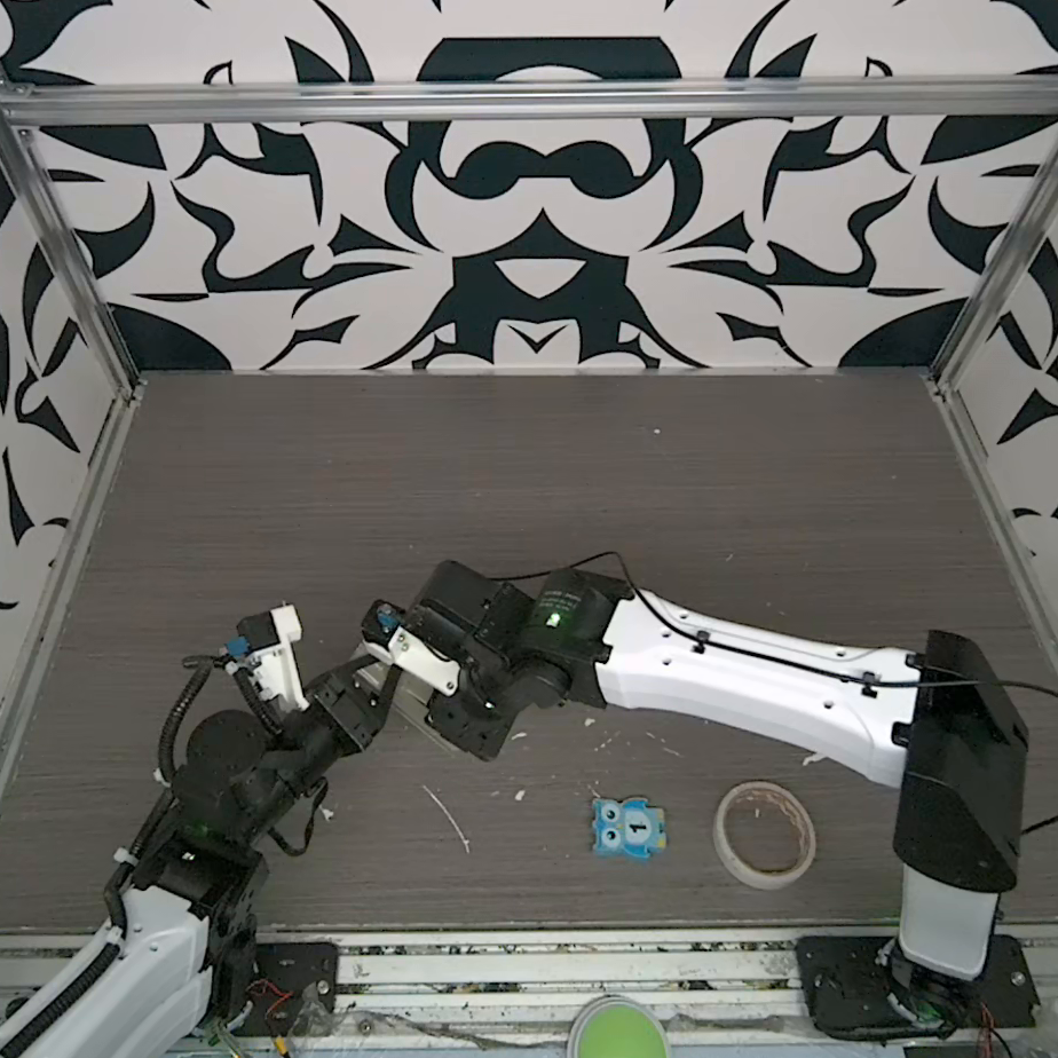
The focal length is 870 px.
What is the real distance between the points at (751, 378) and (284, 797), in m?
0.855
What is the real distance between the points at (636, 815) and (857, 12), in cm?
83.9
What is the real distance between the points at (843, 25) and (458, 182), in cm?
44.6
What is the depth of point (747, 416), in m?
1.228
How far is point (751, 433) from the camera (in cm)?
120.5
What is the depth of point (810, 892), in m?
0.803
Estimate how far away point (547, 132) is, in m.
0.996
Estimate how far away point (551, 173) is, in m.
1.027
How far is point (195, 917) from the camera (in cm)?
59.5
